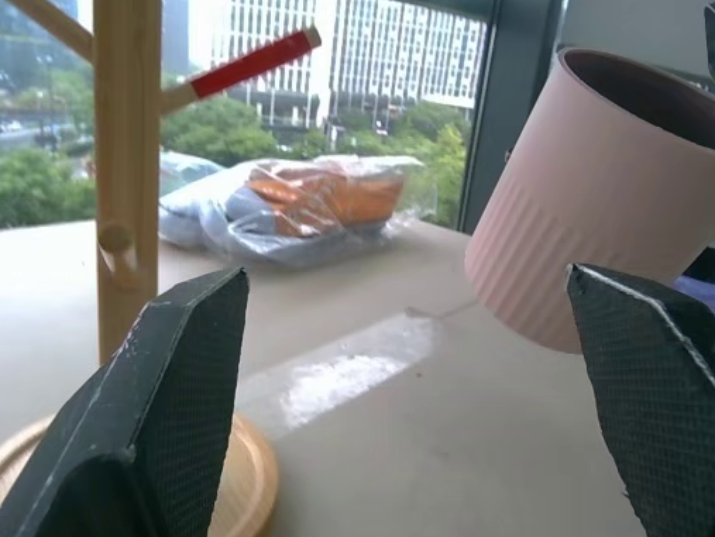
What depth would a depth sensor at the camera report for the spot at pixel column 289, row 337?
41.8 cm
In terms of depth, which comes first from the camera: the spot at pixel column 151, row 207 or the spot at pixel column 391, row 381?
the spot at pixel column 151, row 207
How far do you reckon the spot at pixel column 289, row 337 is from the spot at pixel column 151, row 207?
23.6 cm
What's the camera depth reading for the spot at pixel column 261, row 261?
57.3 cm
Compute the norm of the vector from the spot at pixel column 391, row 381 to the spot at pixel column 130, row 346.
31.2 cm
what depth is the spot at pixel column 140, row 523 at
6.1 cm
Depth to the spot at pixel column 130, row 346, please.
6.8 cm
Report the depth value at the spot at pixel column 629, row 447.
8.1 cm
